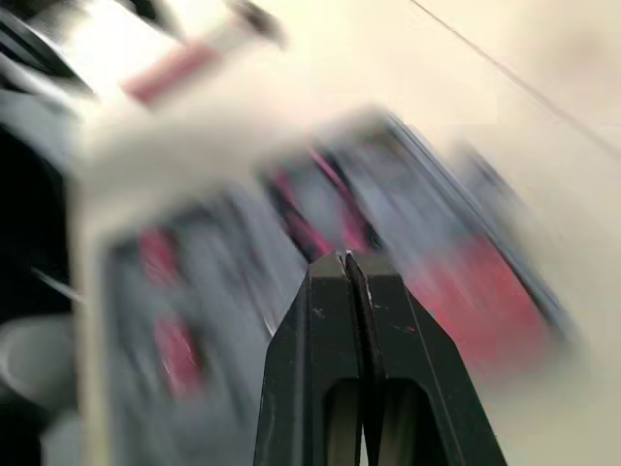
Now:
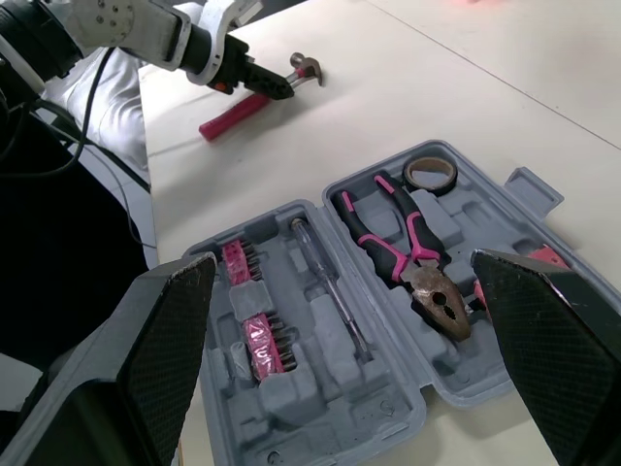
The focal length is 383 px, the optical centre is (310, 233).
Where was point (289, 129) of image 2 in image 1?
[228, 93]
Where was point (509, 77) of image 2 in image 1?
[470, 34]
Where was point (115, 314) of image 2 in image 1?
on the gripper
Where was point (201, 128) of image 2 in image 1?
[129, 91]
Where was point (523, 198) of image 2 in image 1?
[467, 183]
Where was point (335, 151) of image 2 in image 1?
[275, 121]
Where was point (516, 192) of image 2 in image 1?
[460, 176]
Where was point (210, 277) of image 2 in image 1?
on the gripper
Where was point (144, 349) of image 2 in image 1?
on the gripper
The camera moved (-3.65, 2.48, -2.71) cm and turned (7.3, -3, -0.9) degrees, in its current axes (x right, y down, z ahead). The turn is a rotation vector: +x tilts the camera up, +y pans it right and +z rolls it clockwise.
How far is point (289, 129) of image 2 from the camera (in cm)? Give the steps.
Same point in image 1: (228, 93)
Lens distortion: small
Without the rotation = (228, 93) rotated by (-7.3, 3, 0.9) degrees = (253, 146)
Disparity in x = 253 − 289 = -36 px
Pixels from centre = 253 − 310 = -57 px
Depth = (focal length × move right − pixels from centre × move ahead) / disparity = (383 × (-3.65) − (-57) × (-2.71)) / (-36) = (-1397.95 − 154.47) / (-36) = -1552.42 / (-36) = 43.1 cm
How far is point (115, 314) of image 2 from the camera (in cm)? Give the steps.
Same point in image 1: it moves with the camera, so can't triangulate
Depth ≈ 6.6 cm
